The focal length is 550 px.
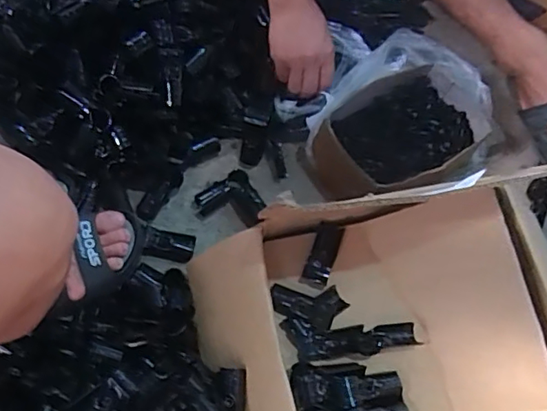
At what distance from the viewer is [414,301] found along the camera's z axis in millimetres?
680

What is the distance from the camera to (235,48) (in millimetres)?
821

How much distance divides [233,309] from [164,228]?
19.5 centimetres

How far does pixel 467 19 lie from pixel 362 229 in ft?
1.144

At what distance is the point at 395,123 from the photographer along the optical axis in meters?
0.839

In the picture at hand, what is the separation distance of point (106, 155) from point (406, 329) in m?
0.455

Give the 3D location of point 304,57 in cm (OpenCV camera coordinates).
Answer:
(4.1, -20.5, 79.5)

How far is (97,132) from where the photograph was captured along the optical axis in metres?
0.727

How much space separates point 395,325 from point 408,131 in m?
0.300

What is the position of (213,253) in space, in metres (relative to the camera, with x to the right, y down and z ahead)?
(-0.075, 0.060, 0.673)

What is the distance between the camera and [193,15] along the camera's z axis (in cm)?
76.3

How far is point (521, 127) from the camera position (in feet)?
2.914

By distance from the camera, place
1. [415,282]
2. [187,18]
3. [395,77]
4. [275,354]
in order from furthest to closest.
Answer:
[395,77]
[187,18]
[415,282]
[275,354]

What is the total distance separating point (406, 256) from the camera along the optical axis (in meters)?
0.694

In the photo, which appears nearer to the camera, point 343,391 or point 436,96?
point 343,391

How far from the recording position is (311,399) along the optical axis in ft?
2.013

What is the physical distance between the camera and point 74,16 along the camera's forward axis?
2.458ft

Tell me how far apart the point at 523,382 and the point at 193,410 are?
1.219 ft

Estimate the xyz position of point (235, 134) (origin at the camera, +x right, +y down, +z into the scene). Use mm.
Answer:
(-57, -103, 813)

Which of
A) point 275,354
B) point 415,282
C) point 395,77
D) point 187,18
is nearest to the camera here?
point 275,354

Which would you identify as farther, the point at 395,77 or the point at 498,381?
the point at 395,77

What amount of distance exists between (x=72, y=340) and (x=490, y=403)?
0.510 m

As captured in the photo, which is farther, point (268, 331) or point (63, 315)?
point (63, 315)
